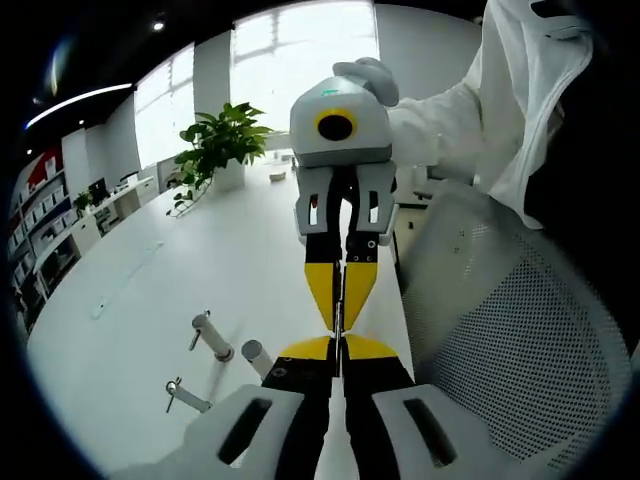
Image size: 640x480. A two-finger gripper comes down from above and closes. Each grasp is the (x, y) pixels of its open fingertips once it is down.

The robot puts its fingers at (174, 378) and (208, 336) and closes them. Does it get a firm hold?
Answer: No

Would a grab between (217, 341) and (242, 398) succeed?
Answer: No

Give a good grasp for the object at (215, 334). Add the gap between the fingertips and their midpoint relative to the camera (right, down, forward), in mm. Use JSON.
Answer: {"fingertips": [[194, 364], [223, 321]], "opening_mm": 65, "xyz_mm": [-135, 105, 182]}

